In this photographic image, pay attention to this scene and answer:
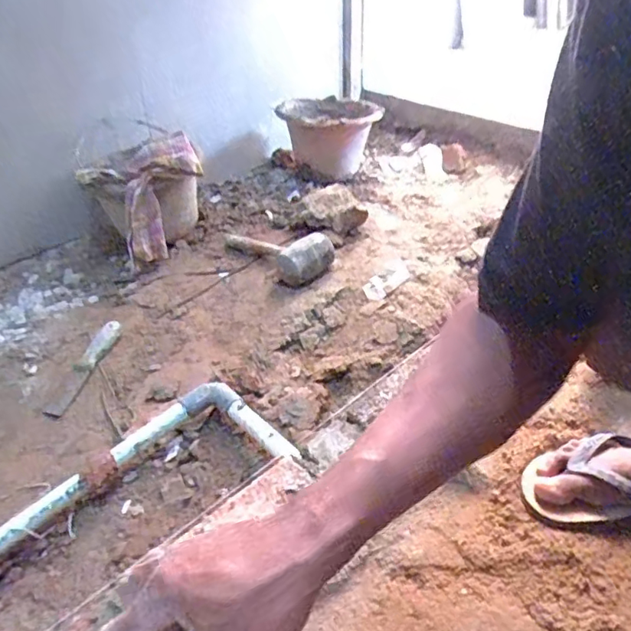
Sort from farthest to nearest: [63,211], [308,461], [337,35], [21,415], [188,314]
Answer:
[337,35], [63,211], [188,314], [21,415], [308,461]

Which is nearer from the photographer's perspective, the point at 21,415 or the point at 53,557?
the point at 53,557

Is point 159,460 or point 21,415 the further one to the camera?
point 21,415

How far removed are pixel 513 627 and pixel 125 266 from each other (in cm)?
93.0

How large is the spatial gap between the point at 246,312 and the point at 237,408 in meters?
0.268

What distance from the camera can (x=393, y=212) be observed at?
47.92 inches

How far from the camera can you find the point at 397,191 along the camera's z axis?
53.03 inches

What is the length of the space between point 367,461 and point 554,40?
7.743 ft

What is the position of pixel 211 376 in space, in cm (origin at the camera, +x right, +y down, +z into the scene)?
(-16.1, 9.5, 86.2)

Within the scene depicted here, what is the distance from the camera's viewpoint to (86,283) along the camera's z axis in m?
1.081

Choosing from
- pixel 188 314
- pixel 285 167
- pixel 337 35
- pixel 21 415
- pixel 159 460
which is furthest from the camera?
pixel 337 35

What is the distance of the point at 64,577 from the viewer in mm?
642

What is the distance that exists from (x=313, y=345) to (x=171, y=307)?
0.290 metres

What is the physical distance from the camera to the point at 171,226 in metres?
1.129

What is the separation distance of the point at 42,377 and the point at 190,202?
0.448m

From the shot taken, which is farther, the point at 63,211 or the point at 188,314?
the point at 63,211

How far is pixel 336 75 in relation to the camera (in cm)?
207.4

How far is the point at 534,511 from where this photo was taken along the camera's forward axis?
602mm

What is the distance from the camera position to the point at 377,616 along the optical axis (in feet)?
1.749

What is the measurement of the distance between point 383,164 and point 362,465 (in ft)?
4.149

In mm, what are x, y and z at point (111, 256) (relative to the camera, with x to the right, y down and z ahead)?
(-420, -121, 1144)

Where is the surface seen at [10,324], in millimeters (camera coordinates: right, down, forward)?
(-550, 16, 1000)

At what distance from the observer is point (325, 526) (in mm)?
302
